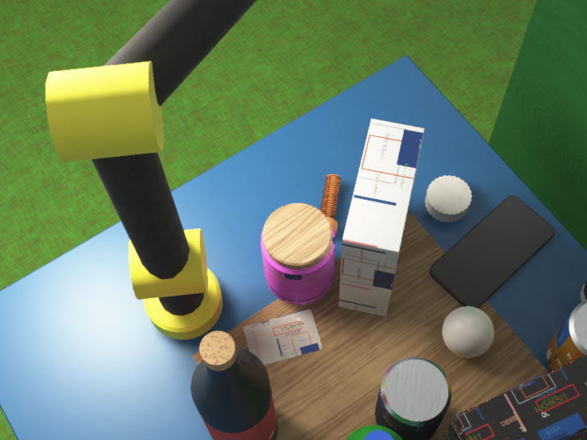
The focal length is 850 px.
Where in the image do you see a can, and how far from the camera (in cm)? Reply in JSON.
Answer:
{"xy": [413, 399], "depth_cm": 88.1}

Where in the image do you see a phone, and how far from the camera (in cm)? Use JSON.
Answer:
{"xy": [491, 253], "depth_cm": 106.4}

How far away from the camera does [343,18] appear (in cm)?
215.7

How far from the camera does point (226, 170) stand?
1138mm

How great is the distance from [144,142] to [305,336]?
0.451 meters

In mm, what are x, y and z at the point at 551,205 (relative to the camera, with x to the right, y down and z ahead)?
(499, -27, 1647)

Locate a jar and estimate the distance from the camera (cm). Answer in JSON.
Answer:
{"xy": [298, 253], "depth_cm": 94.8}

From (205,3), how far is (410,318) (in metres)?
0.489

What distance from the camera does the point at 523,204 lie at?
43.02 inches

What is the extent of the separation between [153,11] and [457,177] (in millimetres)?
1318

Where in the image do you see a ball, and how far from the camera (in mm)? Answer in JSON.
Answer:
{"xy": [468, 332], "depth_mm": 967}

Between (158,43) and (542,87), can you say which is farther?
(542,87)

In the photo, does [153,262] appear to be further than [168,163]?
No

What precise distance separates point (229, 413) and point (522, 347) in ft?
1.328

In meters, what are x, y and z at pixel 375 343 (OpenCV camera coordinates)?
(0.098, 0.149, 1.023)

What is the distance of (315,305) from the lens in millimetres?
1047

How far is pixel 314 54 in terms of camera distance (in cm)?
210.9

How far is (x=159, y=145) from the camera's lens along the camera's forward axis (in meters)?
0.660

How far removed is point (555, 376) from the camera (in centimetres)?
70.5

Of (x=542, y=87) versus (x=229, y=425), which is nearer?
(x=229, y=425)

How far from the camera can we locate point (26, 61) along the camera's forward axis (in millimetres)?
2125
